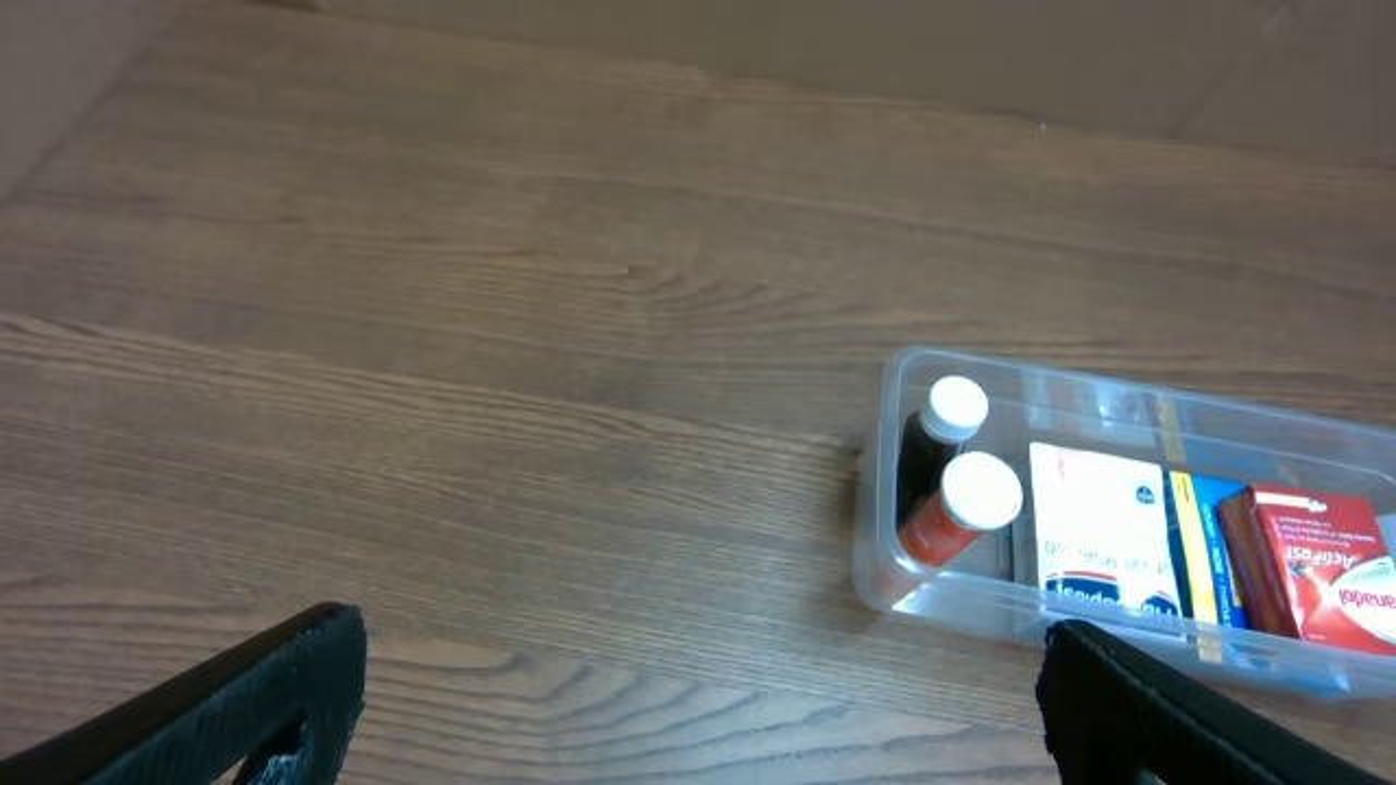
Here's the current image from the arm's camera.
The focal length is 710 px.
Taking the round white cap at (982,489) as reference, the container at (1205,435) appears on the right side in the photo.
The position of the red ActiFast box at (1305,544), relative to the container at (1205,435) in the camera's left/right, up/down and forward/back directions, is 36 mm right, 58 mm down and 27 mm back.
